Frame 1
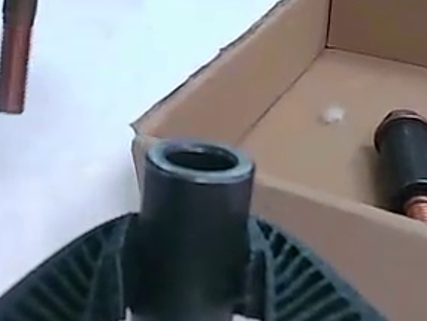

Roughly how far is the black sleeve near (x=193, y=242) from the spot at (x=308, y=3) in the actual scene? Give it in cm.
18.5 cm
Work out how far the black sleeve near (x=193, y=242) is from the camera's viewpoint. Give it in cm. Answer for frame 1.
11.4 cm
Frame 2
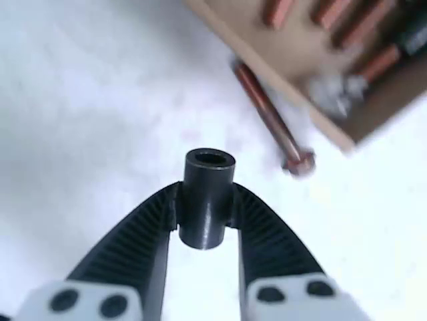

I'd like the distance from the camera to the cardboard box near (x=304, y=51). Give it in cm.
16.0 cm
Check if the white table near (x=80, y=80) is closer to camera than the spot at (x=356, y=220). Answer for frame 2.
yes
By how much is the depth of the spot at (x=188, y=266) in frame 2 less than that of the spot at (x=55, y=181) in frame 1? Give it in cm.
5.8 cm
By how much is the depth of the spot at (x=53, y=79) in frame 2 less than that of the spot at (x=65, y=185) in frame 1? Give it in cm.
9.6 cm
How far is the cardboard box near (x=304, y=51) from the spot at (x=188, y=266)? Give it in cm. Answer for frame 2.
15.3 cm
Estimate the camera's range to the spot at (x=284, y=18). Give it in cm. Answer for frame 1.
26.3 cm
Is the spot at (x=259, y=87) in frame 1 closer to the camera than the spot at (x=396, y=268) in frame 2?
no
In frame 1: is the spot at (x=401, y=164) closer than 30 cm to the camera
yes
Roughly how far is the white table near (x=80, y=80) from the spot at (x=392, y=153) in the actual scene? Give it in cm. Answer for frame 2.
18.0 cm
